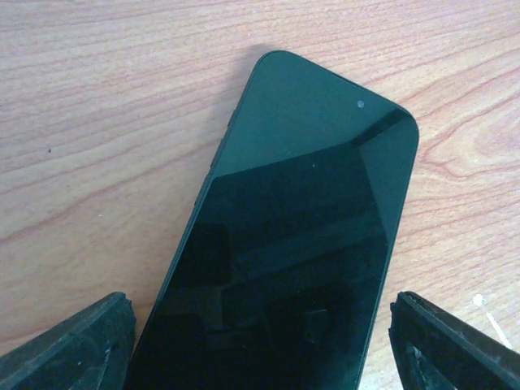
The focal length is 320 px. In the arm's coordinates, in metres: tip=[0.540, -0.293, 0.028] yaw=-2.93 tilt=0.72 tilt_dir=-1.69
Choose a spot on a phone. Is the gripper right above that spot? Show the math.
Phone: at (268, 300)
Going straight down, the gripper lands at: (255, 309)
Offset right in the image ≈ 0.004 m
Offset up in the image ≈ 0.002 m
Image right, in the arm's axes = (cos(yaw), sin(yaw)) = (cos(-2.93), sin(-2.93)) = (-0.978, -0.210)
Image up, in the arm's axes = (-sin(yaw), cos(yaw)) = (0.210, -0.978)
Move = offset right · image right + offset up · image up = 0.004 · (-0.978, -0.210) + 0.002 · (0.210, -0.978) = (-0.003, -0.003) m
Goal = tip + move = (0.540, -0.293) + (-0.003, -0.003) = (0.537, -0.296) m
Length of the move = √((-0.003)² + (-0.003)²) = 0.004 m
Lined up (within 0.02 m)? 0.004 < 0.02, so yes
